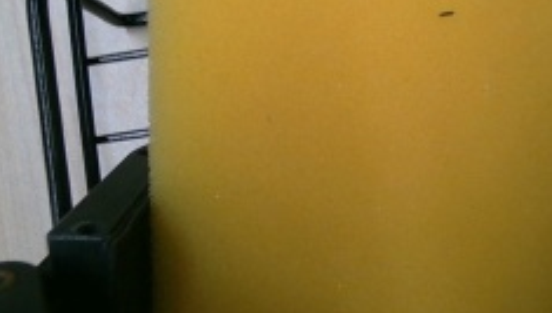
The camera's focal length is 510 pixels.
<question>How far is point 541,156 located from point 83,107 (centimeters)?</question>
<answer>~10.0 centimeters</answer>
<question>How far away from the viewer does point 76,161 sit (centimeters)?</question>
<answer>~16.1 centimeters</answer>
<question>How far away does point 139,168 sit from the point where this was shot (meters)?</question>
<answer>~0.083 meters</answer>
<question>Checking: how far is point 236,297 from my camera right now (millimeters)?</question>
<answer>~64 millimeters</answer>
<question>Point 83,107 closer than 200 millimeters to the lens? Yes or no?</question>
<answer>yes</answer>
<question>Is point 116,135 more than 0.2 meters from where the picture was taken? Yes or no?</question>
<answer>no</answer>
